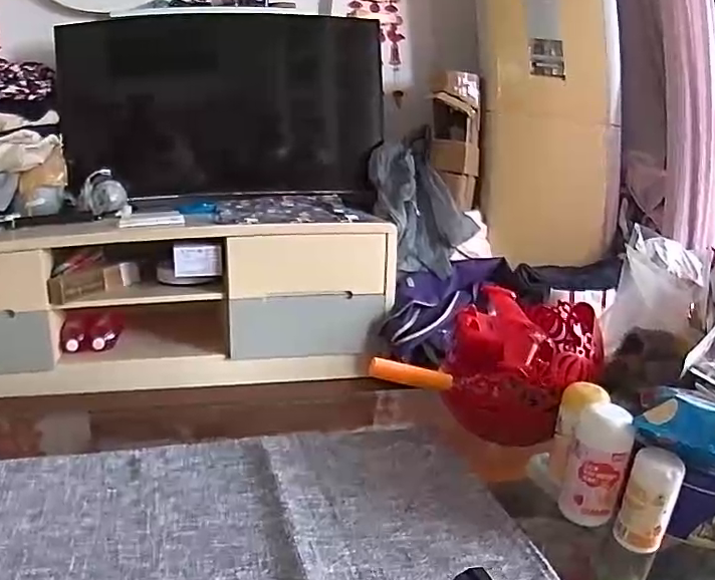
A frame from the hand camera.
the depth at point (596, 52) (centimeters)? 184 cm
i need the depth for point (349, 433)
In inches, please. 26 in
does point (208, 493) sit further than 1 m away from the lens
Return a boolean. false
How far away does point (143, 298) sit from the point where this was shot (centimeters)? 169 cm
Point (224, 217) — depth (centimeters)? 178 cm
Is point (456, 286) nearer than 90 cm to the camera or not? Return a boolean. false
